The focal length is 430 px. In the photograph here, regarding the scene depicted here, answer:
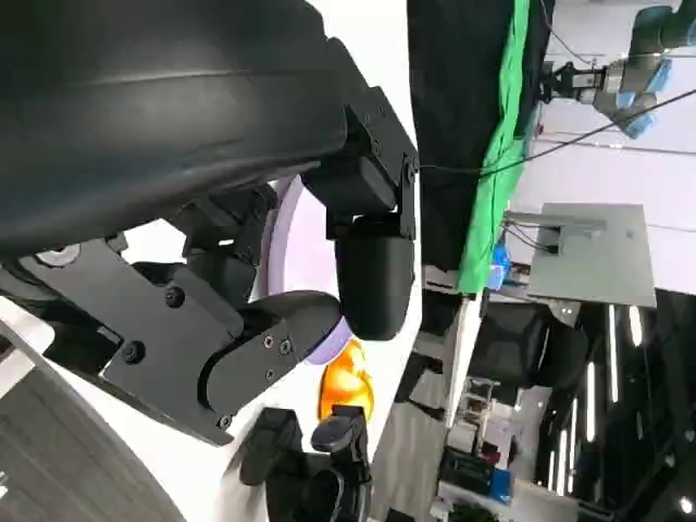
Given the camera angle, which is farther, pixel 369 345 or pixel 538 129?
pixel 538 129

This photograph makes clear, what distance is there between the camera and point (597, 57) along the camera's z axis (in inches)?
71.79

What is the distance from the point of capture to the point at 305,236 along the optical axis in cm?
36.8

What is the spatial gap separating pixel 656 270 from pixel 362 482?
8.296ft

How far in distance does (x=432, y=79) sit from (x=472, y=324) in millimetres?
930

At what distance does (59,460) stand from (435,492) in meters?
6.052

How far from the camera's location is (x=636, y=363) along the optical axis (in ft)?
16.962

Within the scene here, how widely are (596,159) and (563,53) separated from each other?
1.806ft

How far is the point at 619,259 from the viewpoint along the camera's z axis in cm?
141.1

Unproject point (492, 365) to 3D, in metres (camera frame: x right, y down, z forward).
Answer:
(0.695, 0.521, 2.150)

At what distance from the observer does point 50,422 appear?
2.954 ft

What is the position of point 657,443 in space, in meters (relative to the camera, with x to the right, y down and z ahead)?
(3.132, 1.871, 4.365)

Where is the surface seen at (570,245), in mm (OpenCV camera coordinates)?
(780, -63, 1536)

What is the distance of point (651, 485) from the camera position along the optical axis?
425.6cm

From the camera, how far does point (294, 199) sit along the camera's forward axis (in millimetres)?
318

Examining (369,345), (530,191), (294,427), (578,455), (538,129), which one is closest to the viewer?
(294,427)

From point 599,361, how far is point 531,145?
16.579 ft

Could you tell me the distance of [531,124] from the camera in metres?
1.382

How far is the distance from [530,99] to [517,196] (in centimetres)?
125.3

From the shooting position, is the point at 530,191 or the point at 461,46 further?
the point at 530,191

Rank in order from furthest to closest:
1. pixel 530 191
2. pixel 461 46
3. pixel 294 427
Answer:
pixel 530 191 → pixel 461 46 → pixel 294 427

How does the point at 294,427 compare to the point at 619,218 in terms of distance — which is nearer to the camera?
the point at 294,427

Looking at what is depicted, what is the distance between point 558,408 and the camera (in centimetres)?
578.0
